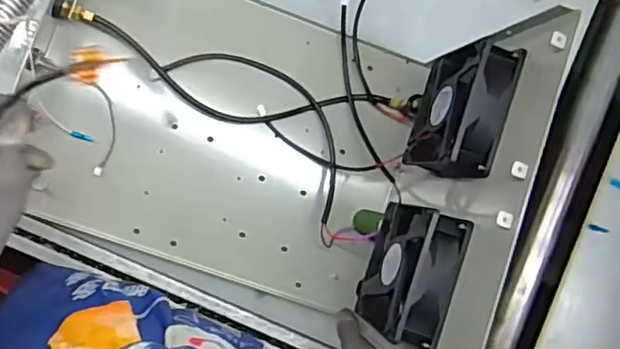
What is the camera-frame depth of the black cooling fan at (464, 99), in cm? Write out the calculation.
Edge pixels: (487, 38), (444, 178)
Physical span across the view ≈ 14.2 cm
Span in pixels = √((487 - 444)² + (178 - 38)²) = 146 px
Focal length ≈ 610 px
Depth = focal length · physical span / span in pixels = 610 · 14.2 / 146 = 59.3 cm
